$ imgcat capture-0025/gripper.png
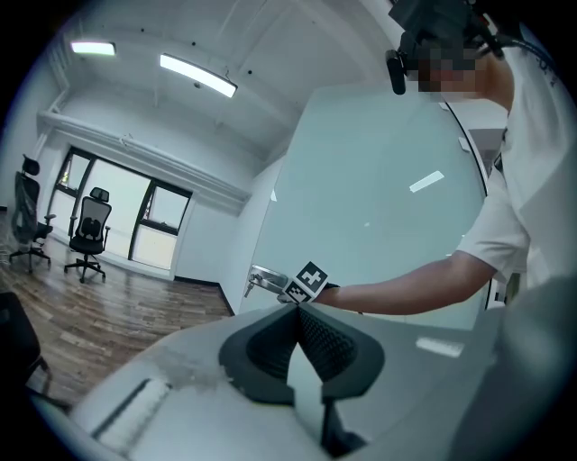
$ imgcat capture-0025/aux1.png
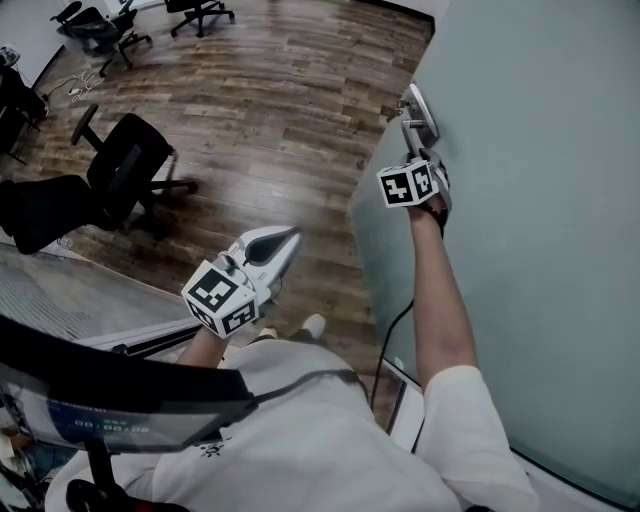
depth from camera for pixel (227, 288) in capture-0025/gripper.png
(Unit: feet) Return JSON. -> {"result_ft": 6.8}
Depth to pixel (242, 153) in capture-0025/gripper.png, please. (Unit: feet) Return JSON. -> {"result_ft": 8.4}
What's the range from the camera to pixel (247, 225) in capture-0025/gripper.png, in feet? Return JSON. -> {"result_ft": 7.0}
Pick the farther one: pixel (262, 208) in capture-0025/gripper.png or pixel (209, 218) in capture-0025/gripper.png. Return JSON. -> {"result": "pixel (209, 218) in capture-0025/gripper.png"}
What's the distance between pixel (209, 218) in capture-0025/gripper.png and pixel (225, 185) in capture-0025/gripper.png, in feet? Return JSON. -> {"result_ft": 2.3}
